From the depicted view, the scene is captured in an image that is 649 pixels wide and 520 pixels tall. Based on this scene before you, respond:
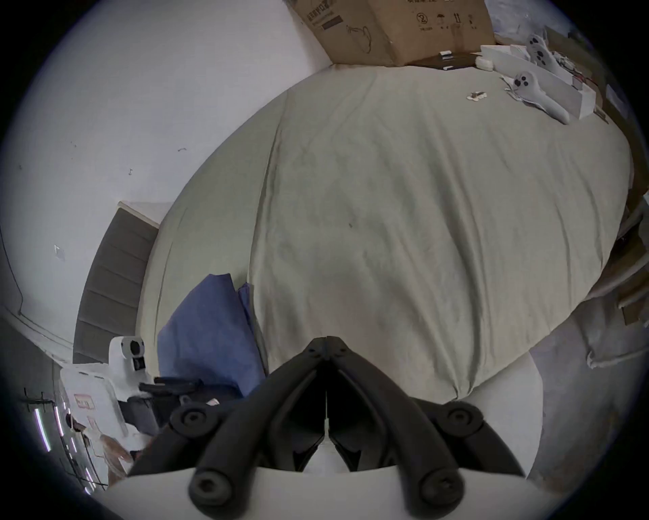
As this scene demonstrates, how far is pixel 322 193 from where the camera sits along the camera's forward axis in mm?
230

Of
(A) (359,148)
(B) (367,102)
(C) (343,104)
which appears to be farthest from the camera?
(C) (343,104)

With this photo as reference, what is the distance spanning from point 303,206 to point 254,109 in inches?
37.30

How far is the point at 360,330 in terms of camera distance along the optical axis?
0.15m

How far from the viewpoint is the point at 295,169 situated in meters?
0.28

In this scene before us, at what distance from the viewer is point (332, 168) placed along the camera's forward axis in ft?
0.79

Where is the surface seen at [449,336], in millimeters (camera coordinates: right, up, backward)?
(89, -54, -112)

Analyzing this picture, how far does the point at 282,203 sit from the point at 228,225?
0.455 feet

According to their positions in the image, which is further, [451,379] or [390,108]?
[390,108]

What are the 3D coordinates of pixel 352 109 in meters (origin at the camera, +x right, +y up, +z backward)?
(0.054, 0.288, -0.291)

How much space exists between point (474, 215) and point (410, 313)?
10.1 centimetres

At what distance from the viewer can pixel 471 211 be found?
132mm

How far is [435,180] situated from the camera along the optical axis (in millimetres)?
160

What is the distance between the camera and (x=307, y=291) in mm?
185

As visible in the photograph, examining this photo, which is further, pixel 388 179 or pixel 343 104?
pixel 343 104

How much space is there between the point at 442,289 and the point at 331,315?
0.10 m

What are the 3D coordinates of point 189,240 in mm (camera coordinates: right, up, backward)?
(-364, 52, -433)

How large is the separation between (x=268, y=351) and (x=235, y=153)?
625 mm

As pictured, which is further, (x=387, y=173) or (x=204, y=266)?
(x=204, y=266)

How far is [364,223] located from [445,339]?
125 millimetres

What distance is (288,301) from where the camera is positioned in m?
0.19

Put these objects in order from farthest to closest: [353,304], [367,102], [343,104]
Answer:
1. [343,104]
2. [367,102]
3. [353,304]

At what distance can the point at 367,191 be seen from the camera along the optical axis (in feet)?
0.65
